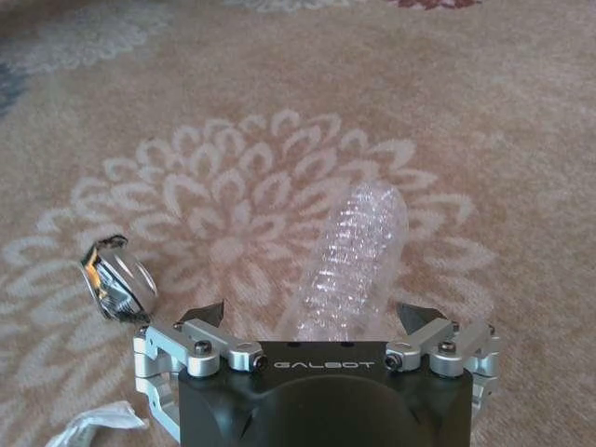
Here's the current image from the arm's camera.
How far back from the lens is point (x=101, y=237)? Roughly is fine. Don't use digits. thirty-six centimetres
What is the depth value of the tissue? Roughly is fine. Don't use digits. twenty-three centimetres
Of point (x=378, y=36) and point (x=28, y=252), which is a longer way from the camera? point (x=378, y=36)
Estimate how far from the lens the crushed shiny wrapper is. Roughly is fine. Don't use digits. twenty-six centimetres
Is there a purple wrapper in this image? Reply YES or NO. NO
